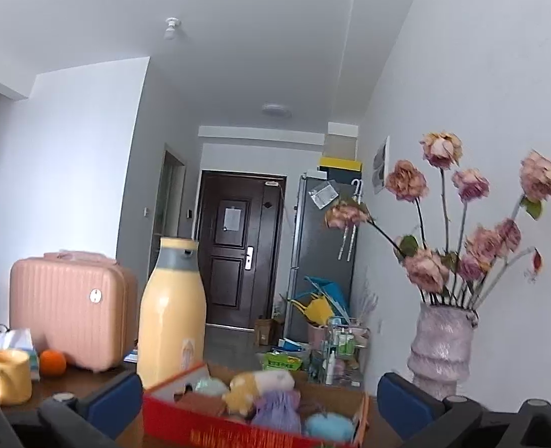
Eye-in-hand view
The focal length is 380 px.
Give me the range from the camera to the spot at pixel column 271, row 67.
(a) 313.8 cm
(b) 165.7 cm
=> (a) 313.8 cm
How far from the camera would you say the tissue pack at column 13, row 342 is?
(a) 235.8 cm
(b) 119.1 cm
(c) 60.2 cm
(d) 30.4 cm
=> (c) 60.2 cm
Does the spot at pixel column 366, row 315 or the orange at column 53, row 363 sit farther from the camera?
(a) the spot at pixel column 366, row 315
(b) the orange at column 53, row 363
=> (a) the spot at pixel column 366, row 315
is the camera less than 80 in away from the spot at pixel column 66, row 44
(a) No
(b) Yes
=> (a) No
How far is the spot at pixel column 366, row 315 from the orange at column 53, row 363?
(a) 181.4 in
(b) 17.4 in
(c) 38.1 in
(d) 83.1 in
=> (d) 83.1 in
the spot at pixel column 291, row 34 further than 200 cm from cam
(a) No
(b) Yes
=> (b) Yes
